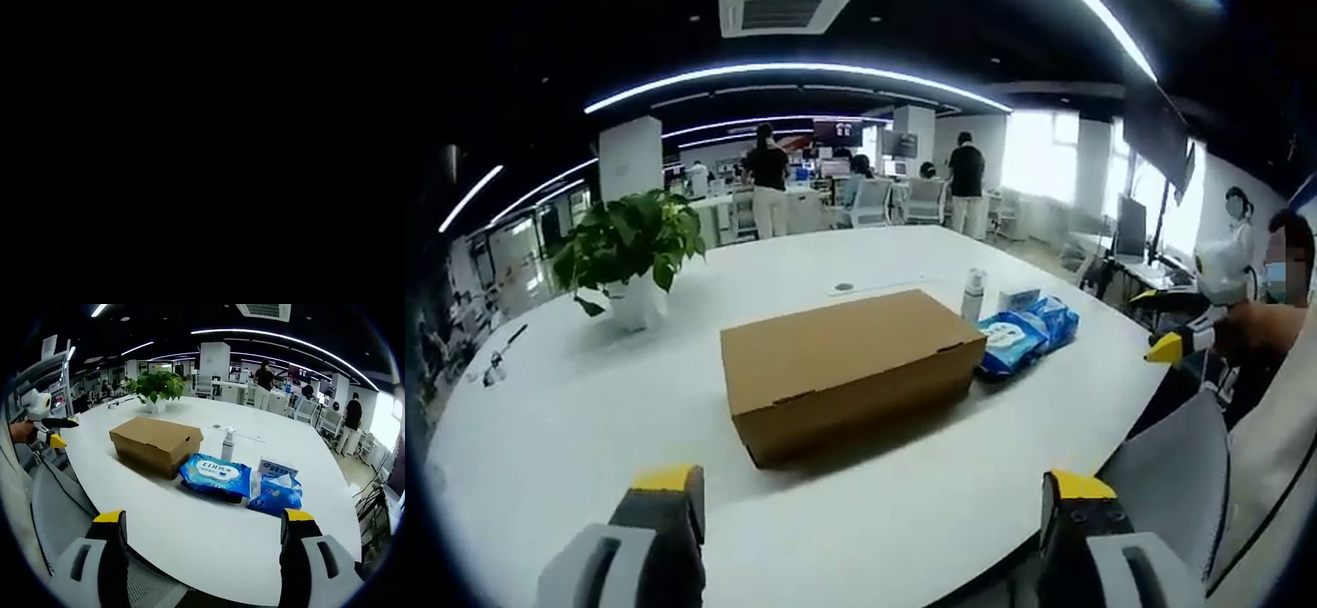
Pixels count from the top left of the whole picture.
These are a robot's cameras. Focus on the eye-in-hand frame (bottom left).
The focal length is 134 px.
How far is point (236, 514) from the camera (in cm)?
26.9
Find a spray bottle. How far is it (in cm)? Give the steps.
Pixel: (228, 445)
Edges: (225, 460), (231, 428)
Apparent size = sqrt((231 - 225)**2 + (460 - 428)**2) = 33 px
True size ~ 9.2 cm
Depth = focal length * true size / apparent size = 134 * 9.2 / 33 = 37.4 cm
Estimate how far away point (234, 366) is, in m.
5.128
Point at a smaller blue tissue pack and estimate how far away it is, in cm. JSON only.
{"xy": [276, 493], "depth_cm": 25.0}
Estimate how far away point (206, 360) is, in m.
4.732
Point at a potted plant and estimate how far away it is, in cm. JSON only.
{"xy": [155, 386], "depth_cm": 69.3}
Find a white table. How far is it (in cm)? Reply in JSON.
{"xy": [208, 525], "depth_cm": 24.7}
